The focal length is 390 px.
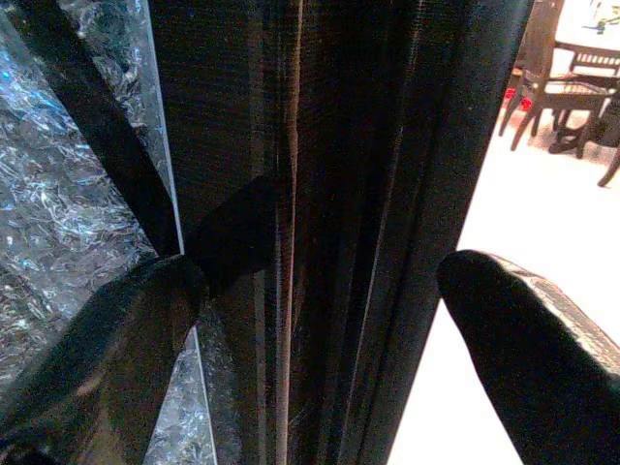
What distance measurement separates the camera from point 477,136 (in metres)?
0.093

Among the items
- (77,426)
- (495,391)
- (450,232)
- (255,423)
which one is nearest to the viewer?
(77,426)

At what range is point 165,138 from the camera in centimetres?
8.2

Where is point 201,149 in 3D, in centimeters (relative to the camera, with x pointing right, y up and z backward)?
(-2.3, 1.7, -8.0)

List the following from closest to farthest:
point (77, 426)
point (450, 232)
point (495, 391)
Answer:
point (77, 426), point (495, 391), point (450, 232)

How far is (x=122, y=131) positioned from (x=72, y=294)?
4.3cm

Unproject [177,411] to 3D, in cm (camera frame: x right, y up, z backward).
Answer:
(-5.1, -6.8, -14.8)

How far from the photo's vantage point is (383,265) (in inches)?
4.53

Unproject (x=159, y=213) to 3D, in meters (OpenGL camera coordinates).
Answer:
(-0.038, 0.005, -0.096)

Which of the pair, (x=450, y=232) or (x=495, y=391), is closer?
(x=495, y=391)

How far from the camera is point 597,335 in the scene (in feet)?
0.203

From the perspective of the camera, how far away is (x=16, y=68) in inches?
3.06

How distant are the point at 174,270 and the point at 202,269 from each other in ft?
0.042

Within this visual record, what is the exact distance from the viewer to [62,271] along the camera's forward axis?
9.4 centimetres

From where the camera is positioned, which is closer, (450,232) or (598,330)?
(598,330)

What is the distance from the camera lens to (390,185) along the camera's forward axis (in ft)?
0.331

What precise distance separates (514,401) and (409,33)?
7.7 cm

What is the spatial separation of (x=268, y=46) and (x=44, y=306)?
0.084 metres

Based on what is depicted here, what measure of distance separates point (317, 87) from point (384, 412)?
0.437 ft

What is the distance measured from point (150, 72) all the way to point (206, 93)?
0.069 feet

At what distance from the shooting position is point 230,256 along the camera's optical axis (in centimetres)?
9.4

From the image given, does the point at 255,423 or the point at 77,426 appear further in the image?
the point at 255,423

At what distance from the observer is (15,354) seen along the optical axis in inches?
4.13
